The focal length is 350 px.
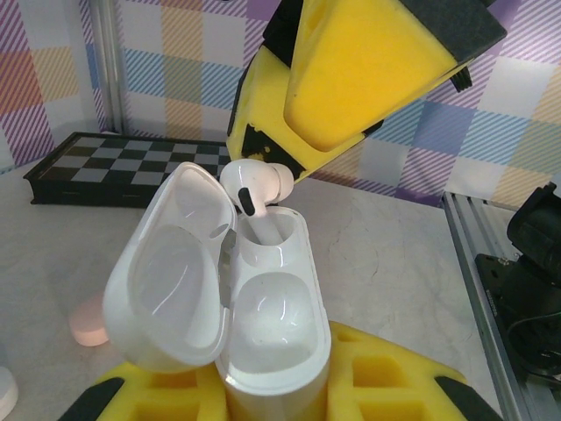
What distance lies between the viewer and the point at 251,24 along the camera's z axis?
25.05 inches

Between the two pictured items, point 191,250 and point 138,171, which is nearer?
point 191,250

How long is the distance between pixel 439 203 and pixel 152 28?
0.68 metres

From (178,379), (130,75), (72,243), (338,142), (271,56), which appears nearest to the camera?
(178,379)

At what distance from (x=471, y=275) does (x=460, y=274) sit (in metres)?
0.02

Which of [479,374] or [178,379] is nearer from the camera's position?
[178,379]

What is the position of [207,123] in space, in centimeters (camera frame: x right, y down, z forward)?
(-15.0, -19.4, 75.6)

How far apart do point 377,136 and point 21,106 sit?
0.64 metres

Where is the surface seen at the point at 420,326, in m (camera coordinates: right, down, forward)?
(0.158, 0.126, 0.374)

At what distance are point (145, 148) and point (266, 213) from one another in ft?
1.81

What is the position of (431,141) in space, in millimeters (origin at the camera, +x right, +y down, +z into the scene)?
(295, -132, 646)

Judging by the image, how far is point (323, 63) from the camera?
79 millimetres

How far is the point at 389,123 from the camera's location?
2.133 feet

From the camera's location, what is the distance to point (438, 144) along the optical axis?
25.41 inches

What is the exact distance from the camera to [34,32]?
22.55 inches

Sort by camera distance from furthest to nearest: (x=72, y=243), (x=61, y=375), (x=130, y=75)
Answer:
(x=130, y=75) > (x=72, y=243) > (x=61, y=375)

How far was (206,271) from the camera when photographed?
68mm

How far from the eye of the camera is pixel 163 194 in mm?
73

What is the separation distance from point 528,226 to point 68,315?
47.1 centimetres

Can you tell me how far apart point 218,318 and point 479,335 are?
41.1 centimetres

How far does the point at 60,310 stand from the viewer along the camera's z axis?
0.34 meters

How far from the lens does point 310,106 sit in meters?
0.08

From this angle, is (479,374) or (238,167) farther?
(479,374)
